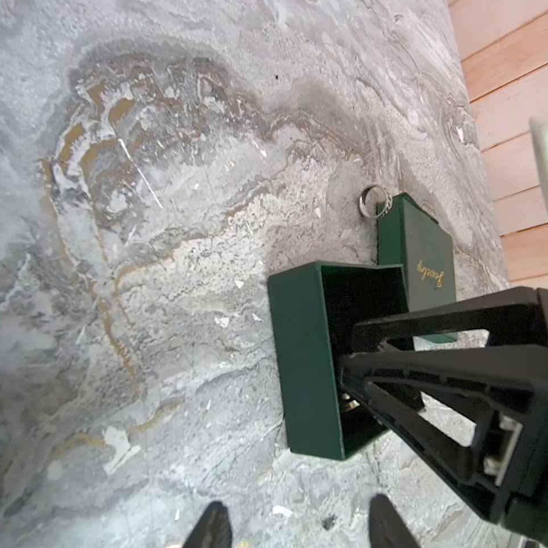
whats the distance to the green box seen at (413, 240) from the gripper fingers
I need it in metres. 0.207
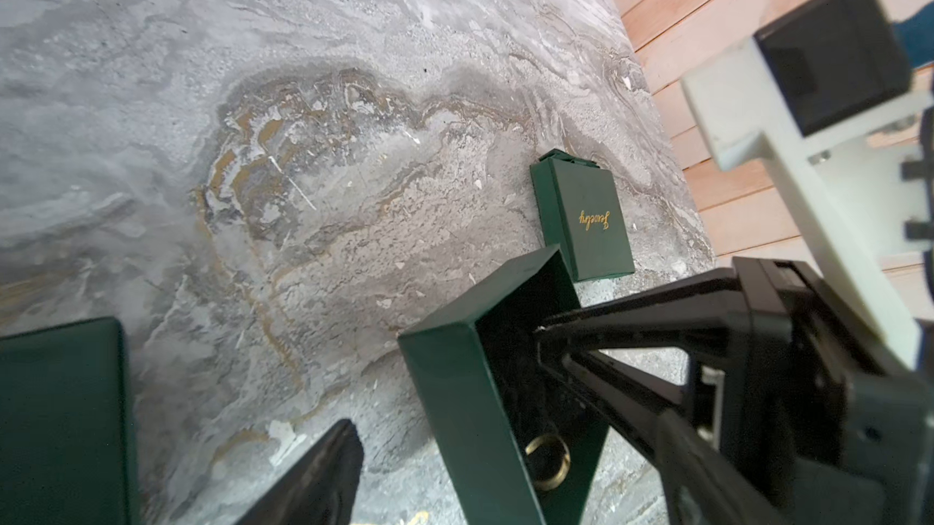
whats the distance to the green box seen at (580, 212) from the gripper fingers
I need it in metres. 0.189
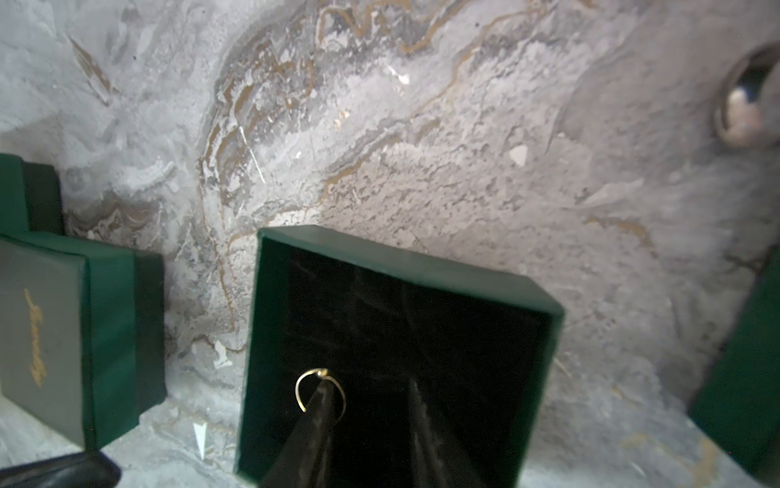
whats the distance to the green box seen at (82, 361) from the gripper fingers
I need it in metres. 0.132
